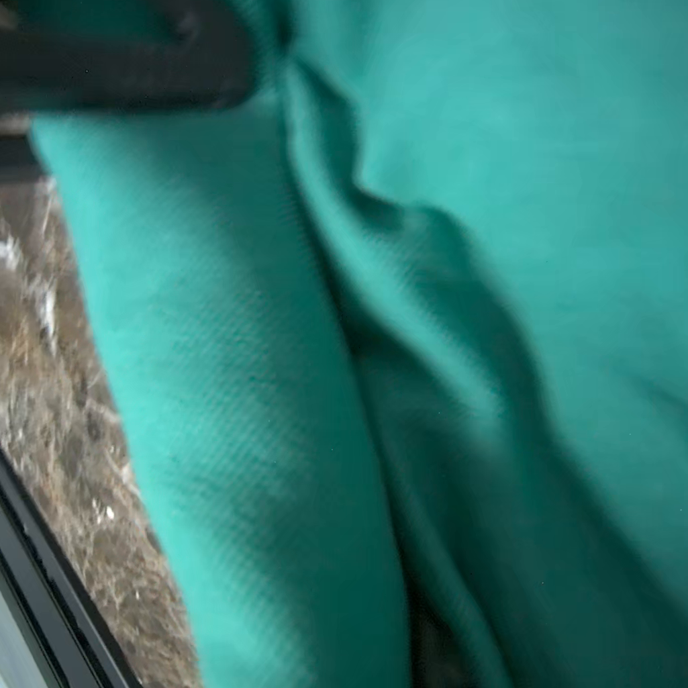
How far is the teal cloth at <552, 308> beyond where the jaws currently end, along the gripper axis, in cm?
approx. 1.7 cm

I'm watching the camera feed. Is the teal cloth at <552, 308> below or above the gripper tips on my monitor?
above

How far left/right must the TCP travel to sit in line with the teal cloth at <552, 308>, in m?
right by 0.035 m

